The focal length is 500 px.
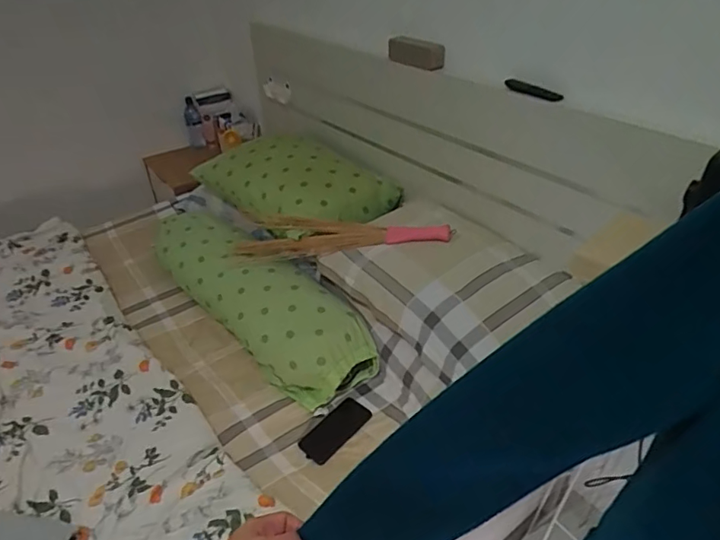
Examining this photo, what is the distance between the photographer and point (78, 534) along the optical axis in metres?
0.892

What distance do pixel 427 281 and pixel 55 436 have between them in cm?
87.4

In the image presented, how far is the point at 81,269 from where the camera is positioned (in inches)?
61.86

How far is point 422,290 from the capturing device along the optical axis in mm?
1114

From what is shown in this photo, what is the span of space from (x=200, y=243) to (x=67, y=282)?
1.462 ft

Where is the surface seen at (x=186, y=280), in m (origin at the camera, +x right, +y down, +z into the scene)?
(-0.509, 0.030, 1.469)

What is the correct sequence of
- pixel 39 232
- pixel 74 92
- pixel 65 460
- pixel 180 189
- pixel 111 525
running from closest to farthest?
pixel 74 92 → pixel 111 525 → pixel 65 460 → pixel 39 232 → pixel 180 189

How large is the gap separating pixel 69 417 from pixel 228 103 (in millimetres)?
1514

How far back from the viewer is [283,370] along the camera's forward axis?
118.3 cm

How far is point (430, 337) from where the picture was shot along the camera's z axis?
108.2 cm

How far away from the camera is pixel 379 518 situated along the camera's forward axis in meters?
0.504

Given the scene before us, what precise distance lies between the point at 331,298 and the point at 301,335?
14.5 cm

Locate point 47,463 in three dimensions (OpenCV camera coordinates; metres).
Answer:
(-0.639, 0.396, 1.022)

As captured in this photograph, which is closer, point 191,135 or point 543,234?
point 543,234

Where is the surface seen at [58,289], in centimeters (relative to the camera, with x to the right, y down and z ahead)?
(-91.0, 5.9, 150.7)

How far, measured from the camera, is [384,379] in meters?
1.179

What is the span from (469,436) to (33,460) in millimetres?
982

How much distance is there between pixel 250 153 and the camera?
1583mm

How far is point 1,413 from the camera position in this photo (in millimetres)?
1114

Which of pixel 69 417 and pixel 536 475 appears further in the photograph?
pixel 69 417

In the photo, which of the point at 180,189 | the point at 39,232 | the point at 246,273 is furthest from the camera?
the point at 180,189

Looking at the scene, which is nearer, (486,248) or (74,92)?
(74,92)

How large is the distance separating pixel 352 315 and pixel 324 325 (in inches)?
3.64
